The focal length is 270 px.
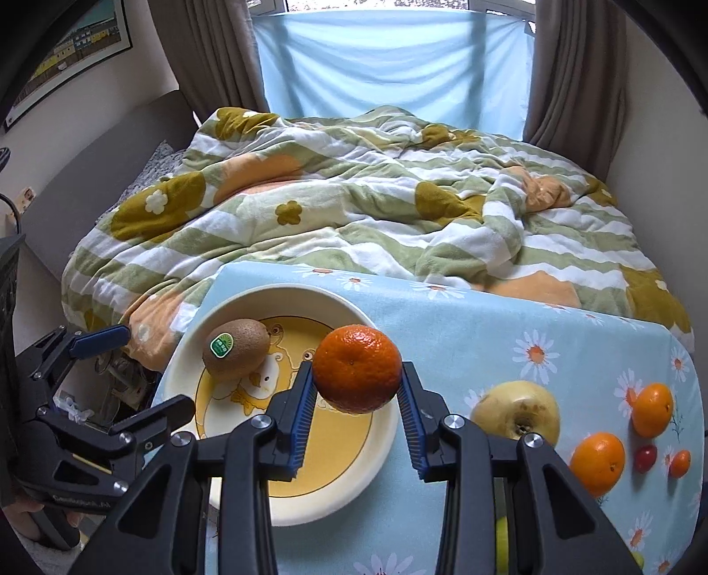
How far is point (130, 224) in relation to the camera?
0.57m

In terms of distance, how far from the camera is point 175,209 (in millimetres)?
623

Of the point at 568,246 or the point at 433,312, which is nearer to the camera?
the point at 433,312

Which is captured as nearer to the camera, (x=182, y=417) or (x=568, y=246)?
(x=182, y=417)

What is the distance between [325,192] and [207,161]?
50.4 centimetres

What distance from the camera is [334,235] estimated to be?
1.875 ft

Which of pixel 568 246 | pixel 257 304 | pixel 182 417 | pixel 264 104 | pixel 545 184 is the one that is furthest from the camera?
pixel 264 104

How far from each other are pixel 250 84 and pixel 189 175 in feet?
2.41

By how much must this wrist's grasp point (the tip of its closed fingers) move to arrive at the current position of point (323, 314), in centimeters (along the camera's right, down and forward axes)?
(-2.8, -2.6, 10.5)

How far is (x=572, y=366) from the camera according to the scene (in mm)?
197

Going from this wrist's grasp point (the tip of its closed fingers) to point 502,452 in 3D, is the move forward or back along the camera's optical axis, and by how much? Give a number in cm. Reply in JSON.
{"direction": "back", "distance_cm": 6.7}

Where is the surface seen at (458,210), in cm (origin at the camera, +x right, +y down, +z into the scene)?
(22.9, -20.4, 54.6)

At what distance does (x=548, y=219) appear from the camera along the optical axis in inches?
22.74

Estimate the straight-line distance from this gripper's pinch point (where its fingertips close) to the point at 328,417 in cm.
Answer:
8.8

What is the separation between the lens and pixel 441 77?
2.897 ft

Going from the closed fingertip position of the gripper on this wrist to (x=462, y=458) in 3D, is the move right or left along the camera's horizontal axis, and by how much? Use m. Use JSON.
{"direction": "right", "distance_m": 0.027}

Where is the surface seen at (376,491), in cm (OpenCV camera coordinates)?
(1.6, 14.1, 16.7)

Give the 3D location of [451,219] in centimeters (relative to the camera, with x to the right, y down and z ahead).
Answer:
(21.1, -18.1, 54.9)

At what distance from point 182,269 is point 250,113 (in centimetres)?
61.9

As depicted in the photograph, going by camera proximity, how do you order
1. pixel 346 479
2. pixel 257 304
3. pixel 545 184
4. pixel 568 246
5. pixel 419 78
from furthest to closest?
pixel 419 78, pixel 545 184, pixel 568 246, pixel 257 304, pixel 346 479

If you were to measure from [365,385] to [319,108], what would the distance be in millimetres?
1475

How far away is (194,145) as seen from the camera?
0.72 metres

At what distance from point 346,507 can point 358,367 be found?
0.475ft

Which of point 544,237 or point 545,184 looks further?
point 545,184

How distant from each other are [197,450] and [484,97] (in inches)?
58.03

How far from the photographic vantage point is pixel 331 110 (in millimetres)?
1138

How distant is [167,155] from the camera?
0.90 m
